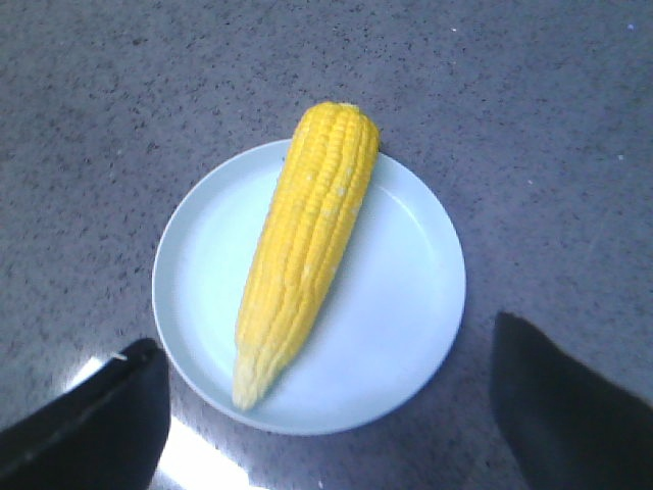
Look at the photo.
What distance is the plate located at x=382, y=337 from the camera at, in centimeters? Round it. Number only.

30

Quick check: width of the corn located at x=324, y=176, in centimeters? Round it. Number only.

5

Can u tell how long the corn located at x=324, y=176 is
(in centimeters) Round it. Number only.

18

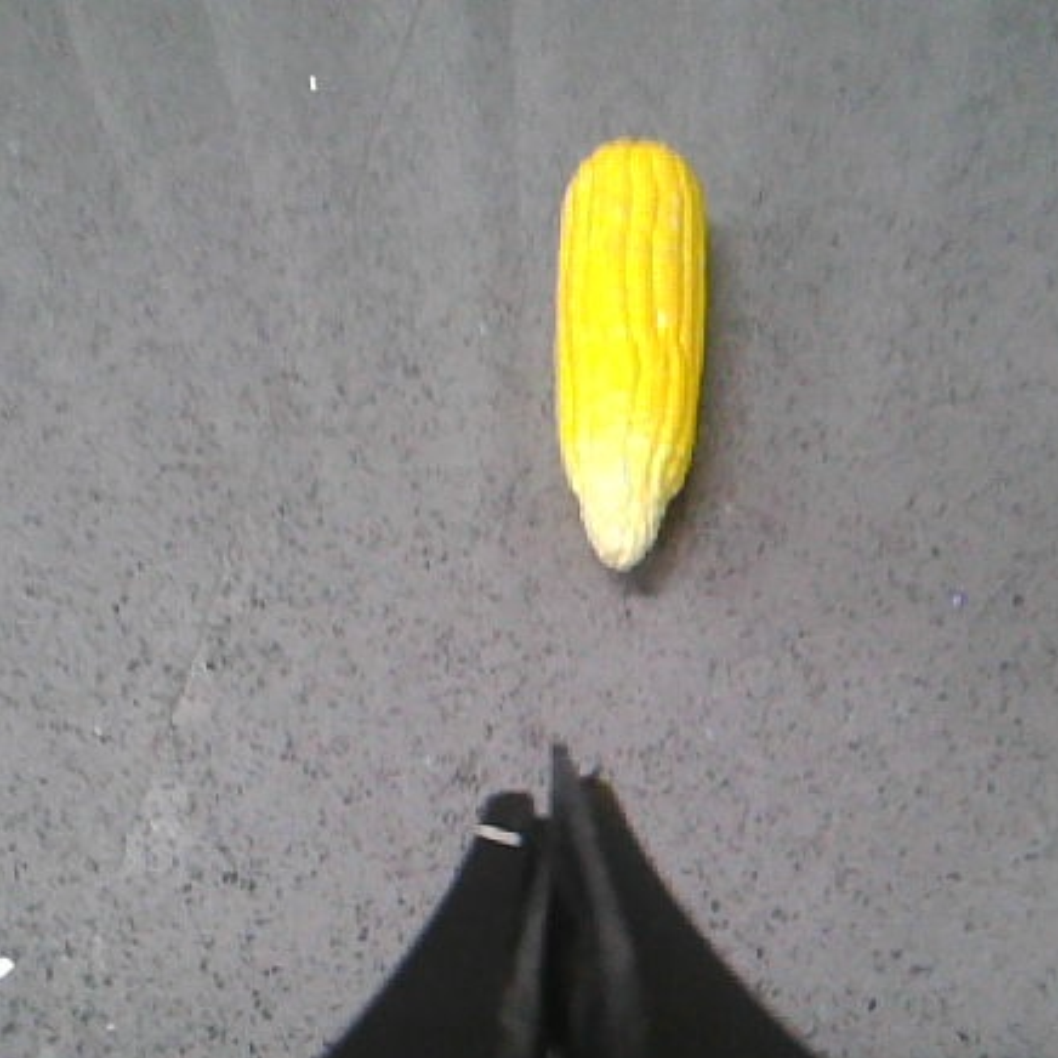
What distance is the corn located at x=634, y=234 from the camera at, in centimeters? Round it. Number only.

39

